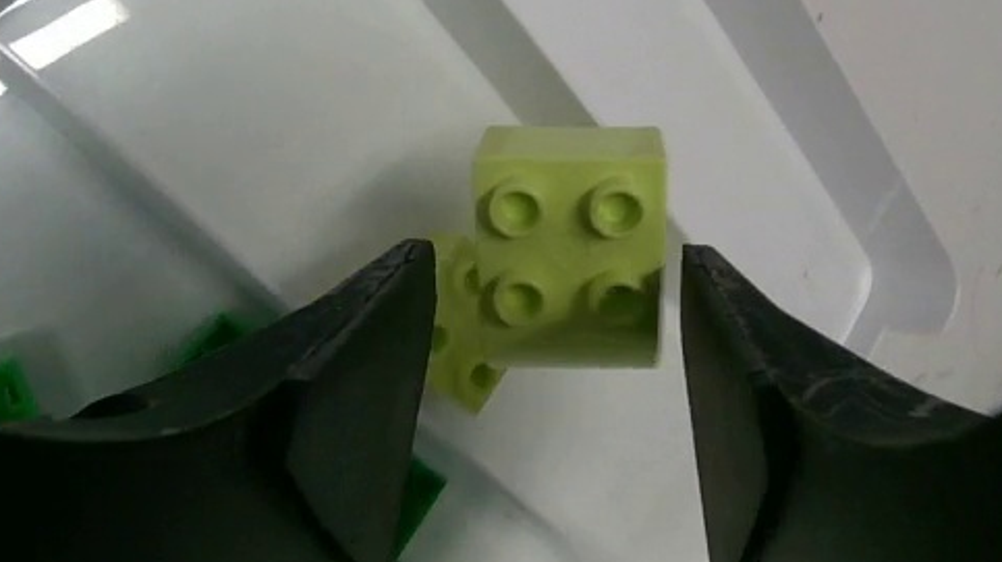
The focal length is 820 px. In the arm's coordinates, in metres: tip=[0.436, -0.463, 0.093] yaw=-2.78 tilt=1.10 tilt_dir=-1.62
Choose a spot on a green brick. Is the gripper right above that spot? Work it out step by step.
Green brick: pixel (569, 198)
Where the gripper would land: (554, 261)
Gap right in the picture ≈ -0.005 m
Gap up in the picture ≈ 0.012 m
Picture right, in the arm's axes = (cos(yaw), sin(yaw)) = (cos(-2.78), sin(-2.78)) = (-0.935, -0.354)
Picture up, in the arm's axes = (-sin(yaw), cos(yaw)) = (0.354, -0.935)
Move = gap right * picture right + gap up * picture up = -0.005 * (-0.935, -0.354) + 0.012 * (0.354, -0.935) = (0.009, -0.009) m
Goal = tip + move = (0.436, -0.463) + (0.009, -0.009) = (0.445, -0.472) m
Distance to move = sqrt(0.009^2 + (-0.009)^2) = 0.013 m
Lined up (within 0.02 m)? 0.013 < 0.02, so yes
